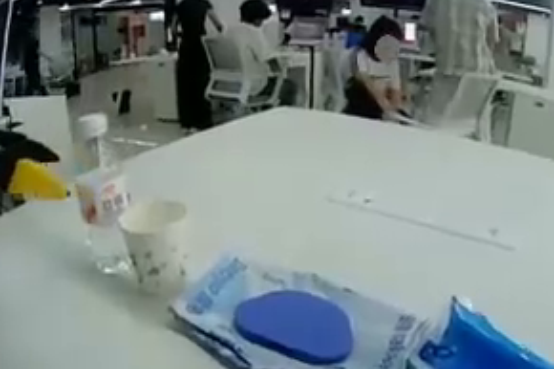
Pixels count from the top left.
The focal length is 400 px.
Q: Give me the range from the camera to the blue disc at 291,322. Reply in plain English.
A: The camera sees the blue disc at 291,322 at a depth of 35.5 centimetres.
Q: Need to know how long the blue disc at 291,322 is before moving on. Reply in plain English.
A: The length of the blue disc at 291,322 is about 10.9 centimetres.
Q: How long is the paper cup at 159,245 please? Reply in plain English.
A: Lengthwise, the paper cup at 159,245 comes in at around 9.8 centimetres.
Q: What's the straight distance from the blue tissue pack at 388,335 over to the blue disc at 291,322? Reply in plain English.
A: In the real scene, the blue tissue pack at 388,335 and the blue disc at 291,322 are separated by 8.7 centimetres, point to point.
